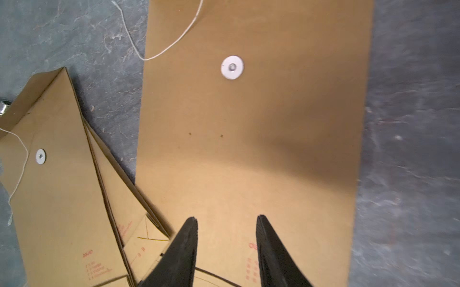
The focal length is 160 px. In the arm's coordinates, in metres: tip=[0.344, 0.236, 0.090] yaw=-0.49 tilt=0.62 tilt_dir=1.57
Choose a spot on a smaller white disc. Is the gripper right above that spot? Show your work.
Smaller white disc: pixel (40, 157)
Spot straight below the gripper: (250, 196)
Gap right in the image ≈ -0.362 m
Gap up in the image ≈ 0.033 m
Image right, in the arm's axes = (cos(yaw), sin(yaw)) = (cos(-0.49), sin(-0.49)) = (0.882, -0.471)
Image up, in the arm's axes = (-sin(yaw), cos(yaw)) = (0.471, 0.882)
Move = gap right * image right + gap up * image up = -0.362 * (0.882, -0.471) + 0.033 * (0.471, 0.882) = (-0.304, 0.200) m
Target = tip + move = (0.344, 0.236) + (-0.304, 0.200) = (0.040, 0.436) m
Length of the move = sqrt((-0.304)^2 + 0.200^2) = 0.364 m
Lined up (within 0.02 m)? 0.364 >= 0.02, so no
